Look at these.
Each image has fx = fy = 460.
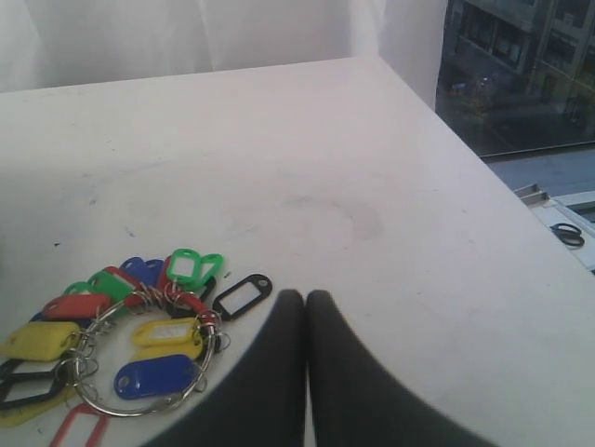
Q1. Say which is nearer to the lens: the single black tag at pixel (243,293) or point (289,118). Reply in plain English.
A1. Comparing the single black tag at pixel (243,293) and point (289,118), the smaller distance from the camera belongs to the single black tag at pixel (243,293).

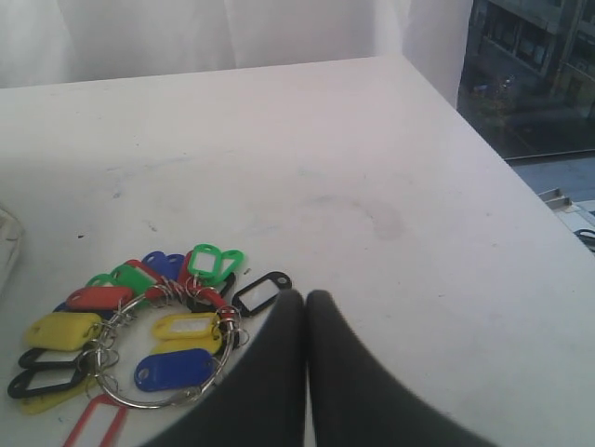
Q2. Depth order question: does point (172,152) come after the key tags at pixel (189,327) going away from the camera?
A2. Yes.

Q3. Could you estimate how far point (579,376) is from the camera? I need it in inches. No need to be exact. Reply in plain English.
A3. The z-distance from the camera to point (579,376) is 11 inches.

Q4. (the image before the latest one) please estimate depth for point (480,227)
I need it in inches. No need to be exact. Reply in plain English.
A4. From the lens, point (480,227) is about 15 inches away.

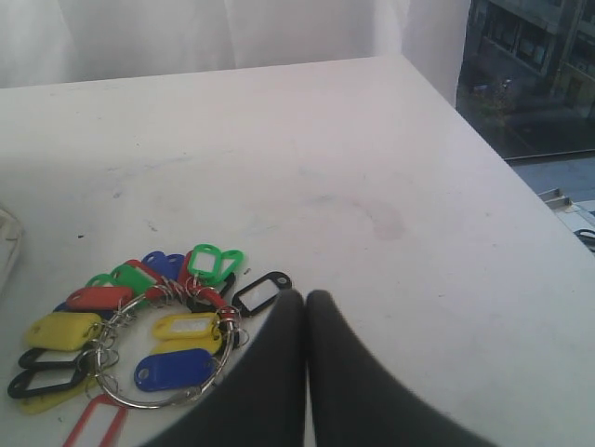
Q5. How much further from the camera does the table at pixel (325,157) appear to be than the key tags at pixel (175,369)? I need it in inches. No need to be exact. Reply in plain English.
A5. The depth of the table at pixel (325,157) exceeds that of the key tags at pixel (175,369) by 8 inches.

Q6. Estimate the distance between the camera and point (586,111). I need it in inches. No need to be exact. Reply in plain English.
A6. The camera is separated from point (586,111) by 81 inches.

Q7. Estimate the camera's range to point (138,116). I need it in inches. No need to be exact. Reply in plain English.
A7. Point (138,116) is at a depth of 23 inches.

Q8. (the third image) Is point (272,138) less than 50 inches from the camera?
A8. Yes.

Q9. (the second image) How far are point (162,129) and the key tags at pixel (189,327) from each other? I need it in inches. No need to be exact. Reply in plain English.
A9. Taking depth into account, point (162,129) and the key tags at pixel (189,327) are 13 inches apart.

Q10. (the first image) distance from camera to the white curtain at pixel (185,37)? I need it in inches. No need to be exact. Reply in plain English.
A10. The image puts the white curtain at pixel (185,37) at a depth of 29 inches.

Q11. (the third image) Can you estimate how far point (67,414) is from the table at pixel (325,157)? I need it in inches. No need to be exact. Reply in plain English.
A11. distance from the table at pixel (325,157) to point (67,414) is roughly 13 inches

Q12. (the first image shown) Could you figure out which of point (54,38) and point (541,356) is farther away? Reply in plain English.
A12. Looking at point (54,38) and point (541,356), the one further back is point (54,38).

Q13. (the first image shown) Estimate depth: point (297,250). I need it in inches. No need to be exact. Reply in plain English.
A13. Measured from the camera, point (297,250) is 15 inches away.

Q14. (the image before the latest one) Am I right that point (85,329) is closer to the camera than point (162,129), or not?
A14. Yes.

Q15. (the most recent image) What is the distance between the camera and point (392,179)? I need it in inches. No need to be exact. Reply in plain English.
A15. The distance between the lens and point (392,179) is 18 inches.

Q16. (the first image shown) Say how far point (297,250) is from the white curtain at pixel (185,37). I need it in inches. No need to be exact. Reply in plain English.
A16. The distance separating point (297,250) and the white curtain at pixel (185,37) is roughly 20 inches.

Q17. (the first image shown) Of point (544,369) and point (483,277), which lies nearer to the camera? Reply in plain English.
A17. Point (544,369) and point (483,277) differ in depth, and the closer of them is point (544,369).

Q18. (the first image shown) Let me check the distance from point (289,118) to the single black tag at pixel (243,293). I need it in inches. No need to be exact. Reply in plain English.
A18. From point (289,118) to the single black tag at pixel (243,293) it is 11 inches.

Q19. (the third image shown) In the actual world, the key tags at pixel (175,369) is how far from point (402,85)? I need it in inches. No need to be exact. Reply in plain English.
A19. The Euclidean distance from the key tags at pixel (175,369) to point (402,85) measures 19 inches.

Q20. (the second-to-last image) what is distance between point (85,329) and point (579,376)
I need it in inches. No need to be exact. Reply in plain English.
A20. A straight line from point (85,329) to point (579,376) would be 12 inches long.

